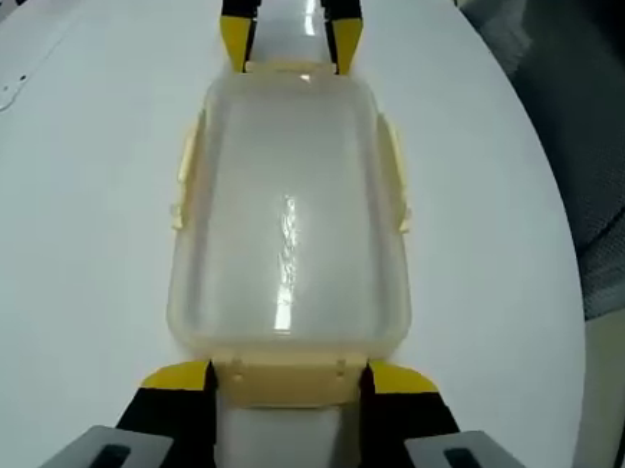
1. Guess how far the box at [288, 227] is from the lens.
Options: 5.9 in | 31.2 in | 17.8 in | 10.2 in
5.9 in
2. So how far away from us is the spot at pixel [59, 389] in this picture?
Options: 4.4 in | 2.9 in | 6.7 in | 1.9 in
4.4 in
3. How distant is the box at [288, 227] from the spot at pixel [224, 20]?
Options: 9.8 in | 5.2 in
5.2 in
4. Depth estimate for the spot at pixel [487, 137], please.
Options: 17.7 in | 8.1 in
8.1 in
